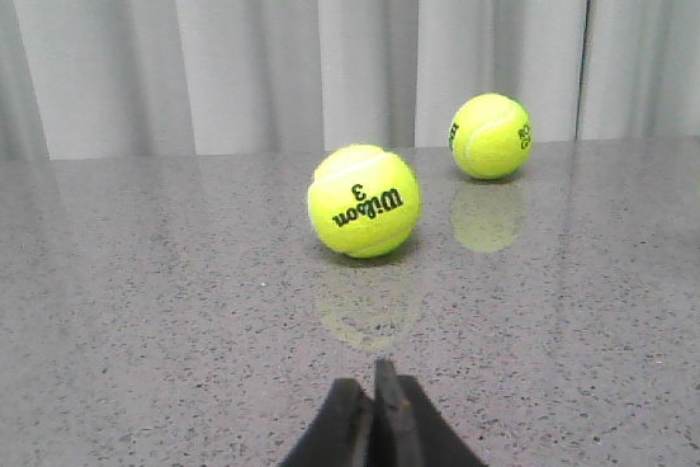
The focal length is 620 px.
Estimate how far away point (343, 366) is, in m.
0.29
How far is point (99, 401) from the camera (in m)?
0.27
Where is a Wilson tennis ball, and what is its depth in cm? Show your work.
Pixel: (363, 190)
Edge pixels: (308, 201), (419, 201)
Size in the image = 419 - 308 = 111 px
Physical size ~ 6.8 cm
Distance = focal length * physical size / size in the image = 620 * 6.8 / 111 = 38.0 cm
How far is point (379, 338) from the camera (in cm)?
31.0
